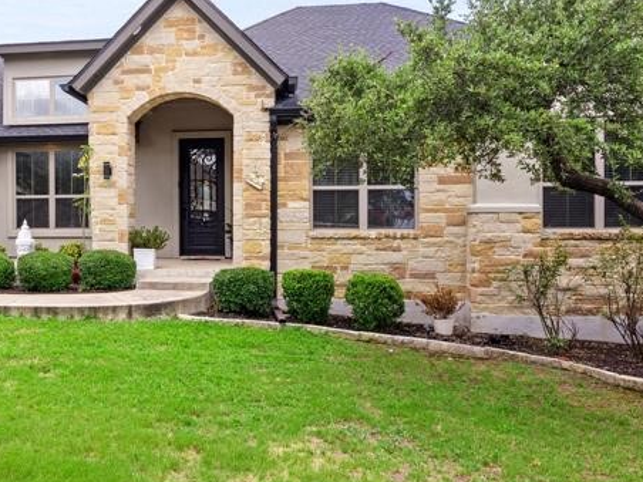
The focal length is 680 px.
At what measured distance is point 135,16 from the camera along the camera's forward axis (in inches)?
488

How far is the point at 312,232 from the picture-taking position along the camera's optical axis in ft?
43.2

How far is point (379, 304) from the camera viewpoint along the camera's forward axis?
1119 cm

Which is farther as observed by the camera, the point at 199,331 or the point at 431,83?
the point at 199,331

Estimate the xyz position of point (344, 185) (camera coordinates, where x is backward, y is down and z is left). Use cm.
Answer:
(-1340, -107, -37)

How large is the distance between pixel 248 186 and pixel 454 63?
6014mm

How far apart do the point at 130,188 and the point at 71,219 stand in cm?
292

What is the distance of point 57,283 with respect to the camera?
11.3 meters

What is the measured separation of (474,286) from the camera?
12613 millimetres

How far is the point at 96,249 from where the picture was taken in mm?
12329

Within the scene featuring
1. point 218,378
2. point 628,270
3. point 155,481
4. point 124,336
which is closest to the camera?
point 155,481

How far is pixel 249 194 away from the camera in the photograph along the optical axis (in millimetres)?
12780

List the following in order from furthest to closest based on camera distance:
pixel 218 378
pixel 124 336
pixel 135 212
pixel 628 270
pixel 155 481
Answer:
pixel 135 212 → pixel 628 270 → pixel 124 336 → pixel 218 378 → pixel 155 481

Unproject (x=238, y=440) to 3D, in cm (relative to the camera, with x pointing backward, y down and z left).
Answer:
(-570, 166, 71)

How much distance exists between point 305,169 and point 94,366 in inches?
267

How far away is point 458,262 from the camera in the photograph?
43.2ft

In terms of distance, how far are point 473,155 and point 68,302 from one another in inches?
246

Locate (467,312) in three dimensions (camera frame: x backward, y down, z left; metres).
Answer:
(-12.70, 1.23, -2.41)

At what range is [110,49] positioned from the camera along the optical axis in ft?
40.9

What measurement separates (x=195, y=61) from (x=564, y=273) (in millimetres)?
7484

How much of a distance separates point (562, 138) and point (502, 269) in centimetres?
540

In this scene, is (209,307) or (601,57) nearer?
(601,57)

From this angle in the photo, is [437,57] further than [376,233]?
No
